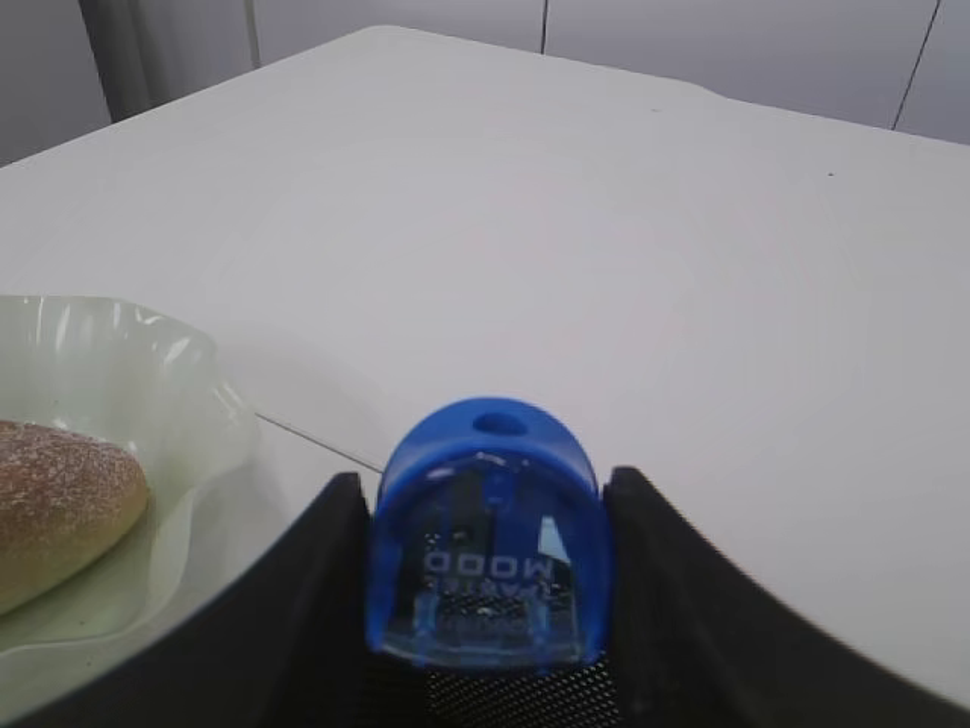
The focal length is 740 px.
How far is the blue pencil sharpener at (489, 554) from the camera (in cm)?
10.7
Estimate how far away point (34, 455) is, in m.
0.263
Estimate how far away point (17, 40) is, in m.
1.074
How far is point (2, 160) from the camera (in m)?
1.112
